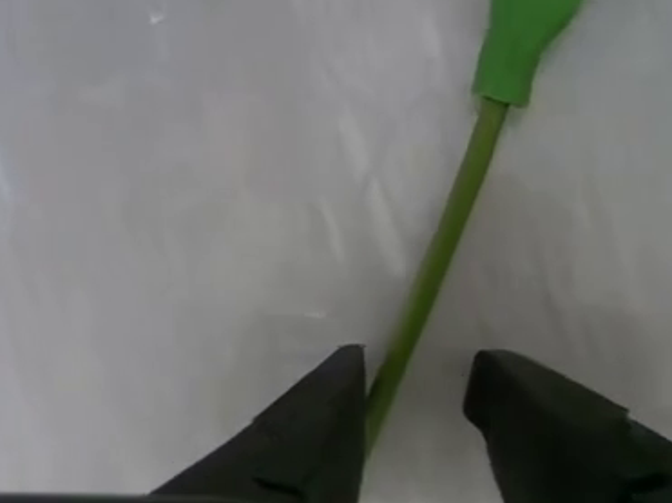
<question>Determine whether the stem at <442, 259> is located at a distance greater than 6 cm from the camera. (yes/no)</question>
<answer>yes</answer>
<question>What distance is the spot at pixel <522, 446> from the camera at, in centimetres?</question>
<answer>7.5</answer>
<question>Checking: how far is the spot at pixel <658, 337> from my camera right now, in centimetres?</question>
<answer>8.2</answer>
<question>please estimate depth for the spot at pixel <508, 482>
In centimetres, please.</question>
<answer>7.8</answer>
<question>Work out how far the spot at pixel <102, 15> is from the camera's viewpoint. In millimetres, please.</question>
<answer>96</answer>
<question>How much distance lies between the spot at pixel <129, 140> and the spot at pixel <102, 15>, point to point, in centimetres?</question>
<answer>2.2</answer>
